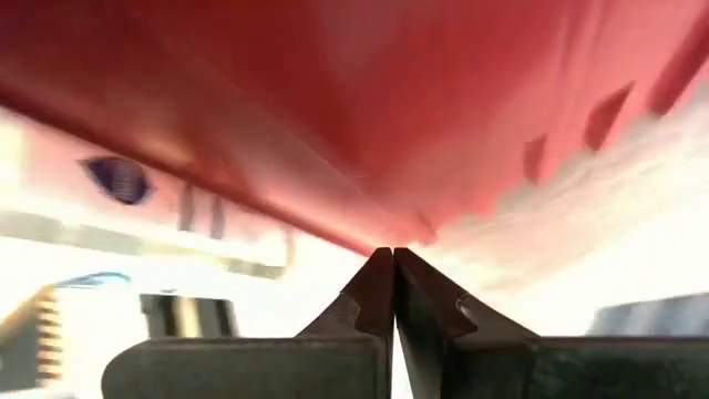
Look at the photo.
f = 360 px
1. Depth reading at pixel (561, 233)?
a: 13 centimetres b: 21 centimetres
b
2. How distant is pixel (410, 362) from pixel (466, 278)?
a: 25 centimetres b: 15 centimetres
b
3. Between pixel (561, 233) and pixel (449, 290), how far is it?
a: 30 centimetres b: 16 centimetres c: 55 centimetres d: 9 centimetres
b
4. Do you think pixel (363, 277) or pixel (689, 251) is closer to the camera?
a: pixel (363, 277) b: pixel (689, 251)
a
